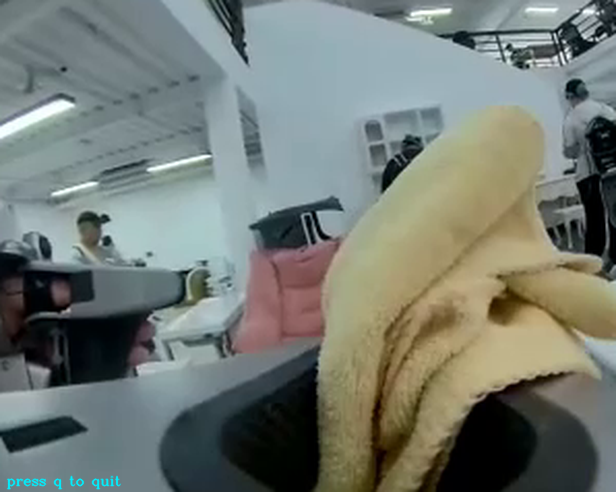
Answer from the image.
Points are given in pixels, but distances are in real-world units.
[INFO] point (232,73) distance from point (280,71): 80 centimeters
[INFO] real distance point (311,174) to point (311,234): 134 centimeters
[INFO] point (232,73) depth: 265 centimeters
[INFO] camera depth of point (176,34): 176 centimeters
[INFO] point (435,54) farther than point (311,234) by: 87 centimeters
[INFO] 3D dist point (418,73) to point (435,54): 38 centimeters
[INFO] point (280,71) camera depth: 323 centimeters
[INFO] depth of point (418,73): 310 centimeters
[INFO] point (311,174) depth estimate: 335 centimeters
